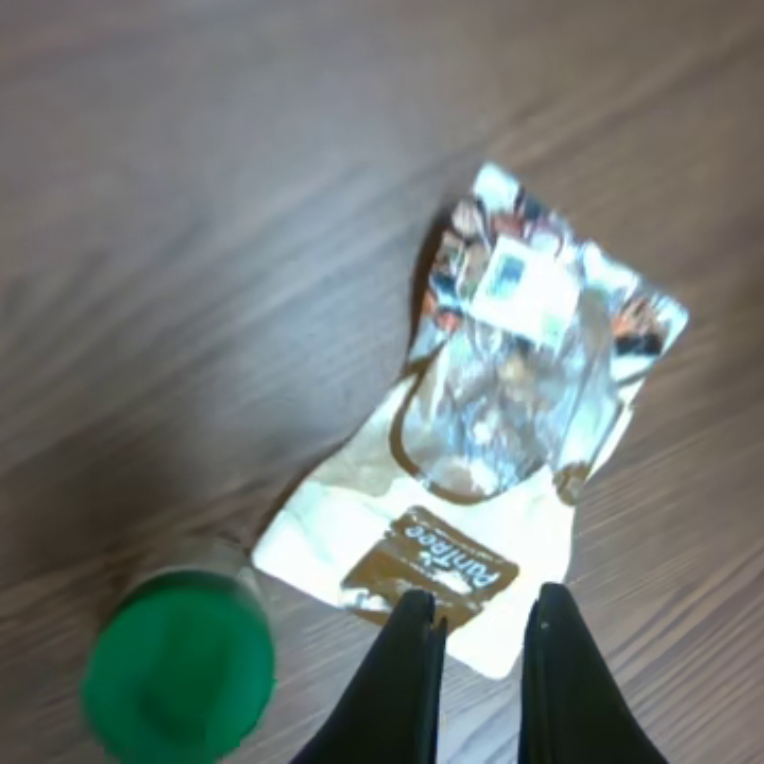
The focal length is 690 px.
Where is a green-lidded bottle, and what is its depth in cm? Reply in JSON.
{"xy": [177, 688], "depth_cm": 24.1}
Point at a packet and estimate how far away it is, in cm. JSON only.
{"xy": [431, 510], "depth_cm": 31.7}
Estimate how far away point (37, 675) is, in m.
0.31
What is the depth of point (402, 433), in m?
0.34
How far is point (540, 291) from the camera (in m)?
0.33
